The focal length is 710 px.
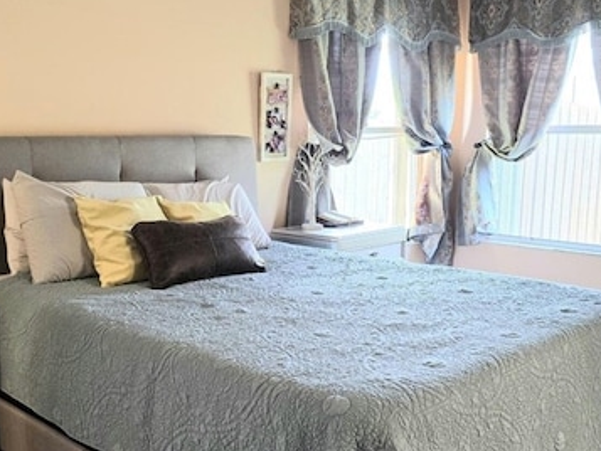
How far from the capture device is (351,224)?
4281 mm

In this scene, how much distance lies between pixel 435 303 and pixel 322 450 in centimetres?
102

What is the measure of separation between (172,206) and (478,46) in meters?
2.93

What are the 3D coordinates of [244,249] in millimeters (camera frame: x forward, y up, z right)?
(2885, -101, -227)

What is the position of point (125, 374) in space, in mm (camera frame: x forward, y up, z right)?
(1966, -420, -493)

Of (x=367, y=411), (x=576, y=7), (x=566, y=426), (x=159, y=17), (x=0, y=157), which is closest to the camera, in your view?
(x=367, y=411)

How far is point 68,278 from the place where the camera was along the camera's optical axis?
106 inches

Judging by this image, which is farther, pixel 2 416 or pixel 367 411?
pixel 2 416

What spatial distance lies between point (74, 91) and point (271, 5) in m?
1.32

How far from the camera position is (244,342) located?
1902 mm

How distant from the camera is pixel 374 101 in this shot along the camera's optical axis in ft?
15.4

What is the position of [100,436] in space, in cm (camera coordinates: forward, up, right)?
(203, -62, -58)

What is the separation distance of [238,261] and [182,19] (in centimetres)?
144

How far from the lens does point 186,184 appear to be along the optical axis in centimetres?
333

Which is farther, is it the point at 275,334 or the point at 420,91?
the point at 420,91

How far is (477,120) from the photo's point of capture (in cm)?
520

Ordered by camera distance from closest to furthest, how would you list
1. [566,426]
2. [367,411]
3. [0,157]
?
[367,411], [566,426], [0,157]

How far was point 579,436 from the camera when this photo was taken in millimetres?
1946

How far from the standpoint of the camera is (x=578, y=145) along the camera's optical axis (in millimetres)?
4770

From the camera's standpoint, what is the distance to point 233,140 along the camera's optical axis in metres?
3.79

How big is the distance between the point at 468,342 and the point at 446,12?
3.55 m

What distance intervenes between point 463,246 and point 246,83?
7.33 ft

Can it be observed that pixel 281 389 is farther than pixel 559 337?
No
